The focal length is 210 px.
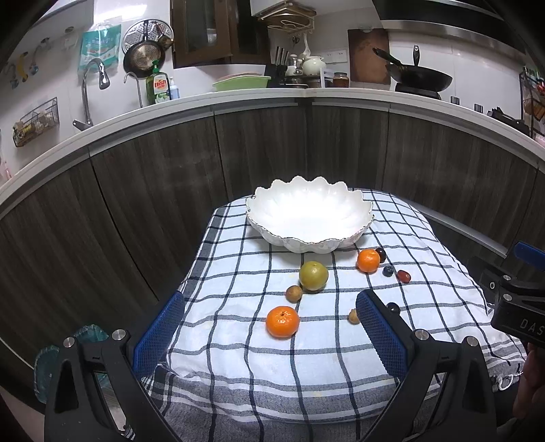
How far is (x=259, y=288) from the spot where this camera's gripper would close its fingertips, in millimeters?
224

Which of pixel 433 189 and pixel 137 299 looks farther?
pixel 137 299

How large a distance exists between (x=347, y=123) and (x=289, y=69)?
780 millimetres

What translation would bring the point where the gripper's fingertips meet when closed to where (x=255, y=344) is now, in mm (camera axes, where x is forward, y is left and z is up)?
(126, 19, -120)

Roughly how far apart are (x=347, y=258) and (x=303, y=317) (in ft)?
0.53

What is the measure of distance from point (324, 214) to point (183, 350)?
43.6 centimetres

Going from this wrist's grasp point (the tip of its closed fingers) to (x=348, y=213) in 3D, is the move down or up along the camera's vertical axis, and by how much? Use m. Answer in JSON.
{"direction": "up", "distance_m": 0.080}

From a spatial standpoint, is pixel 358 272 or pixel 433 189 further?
pixel 433 189

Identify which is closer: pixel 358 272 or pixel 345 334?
pixel 345 334

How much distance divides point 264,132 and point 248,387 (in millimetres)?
767

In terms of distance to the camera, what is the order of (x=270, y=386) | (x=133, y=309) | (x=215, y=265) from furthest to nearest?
1. (x=133, y=309)
2. (x=215, y=265)
3. (x=270, y=386)

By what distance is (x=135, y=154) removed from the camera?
458 mm

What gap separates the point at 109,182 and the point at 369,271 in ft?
2.15

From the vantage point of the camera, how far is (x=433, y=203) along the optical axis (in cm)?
56.2

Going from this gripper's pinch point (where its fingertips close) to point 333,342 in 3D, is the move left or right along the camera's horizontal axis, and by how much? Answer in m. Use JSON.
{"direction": "right", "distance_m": 0.088}

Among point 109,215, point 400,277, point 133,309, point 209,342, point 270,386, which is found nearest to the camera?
point 270,386

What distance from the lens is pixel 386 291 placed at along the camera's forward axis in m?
0.31

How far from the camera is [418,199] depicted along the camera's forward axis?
0.61 metres

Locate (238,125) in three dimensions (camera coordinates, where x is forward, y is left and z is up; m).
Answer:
(0.643, 0.104, 0.360)

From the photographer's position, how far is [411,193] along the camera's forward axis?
619mm

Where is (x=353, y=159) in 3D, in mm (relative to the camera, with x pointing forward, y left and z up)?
(754, -335, 287)

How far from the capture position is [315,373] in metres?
0.21

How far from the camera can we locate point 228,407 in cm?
17.5

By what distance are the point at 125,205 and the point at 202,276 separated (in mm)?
348

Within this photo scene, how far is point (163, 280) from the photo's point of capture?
0.67m

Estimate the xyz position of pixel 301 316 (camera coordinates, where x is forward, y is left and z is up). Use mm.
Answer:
(292, -49, -127)

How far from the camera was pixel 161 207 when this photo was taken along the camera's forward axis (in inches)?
22.77
